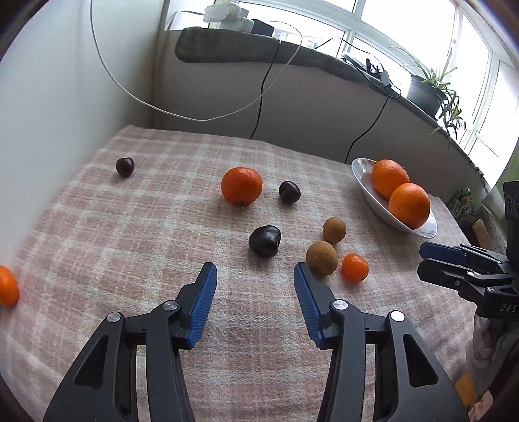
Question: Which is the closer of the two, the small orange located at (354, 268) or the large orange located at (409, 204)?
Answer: the small orange

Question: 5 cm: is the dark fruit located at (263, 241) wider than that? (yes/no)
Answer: no

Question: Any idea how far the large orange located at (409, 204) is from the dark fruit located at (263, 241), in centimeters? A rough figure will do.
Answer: 19 cm

